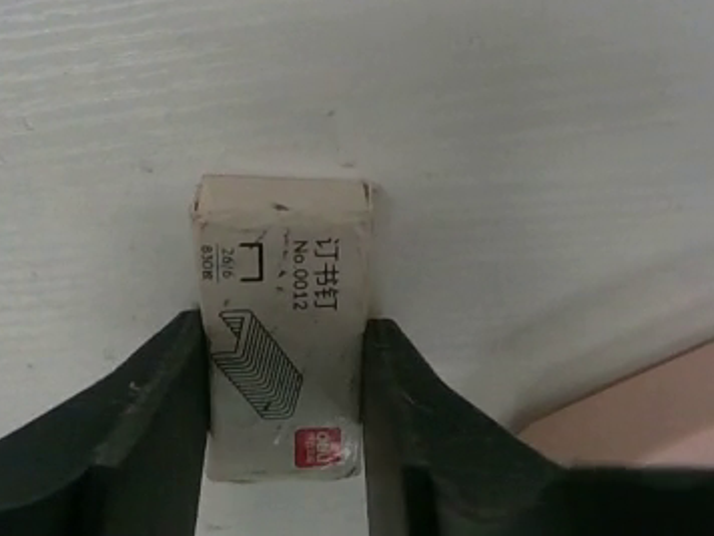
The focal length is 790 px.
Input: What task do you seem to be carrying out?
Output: gripping a small box
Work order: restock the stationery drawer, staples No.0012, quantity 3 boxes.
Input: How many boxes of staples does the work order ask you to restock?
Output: The work order asks for 3 boxes of staples.
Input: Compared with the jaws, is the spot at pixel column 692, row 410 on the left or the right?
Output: right
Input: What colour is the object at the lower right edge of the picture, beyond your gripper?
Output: pink
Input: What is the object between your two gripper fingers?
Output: a box of staples
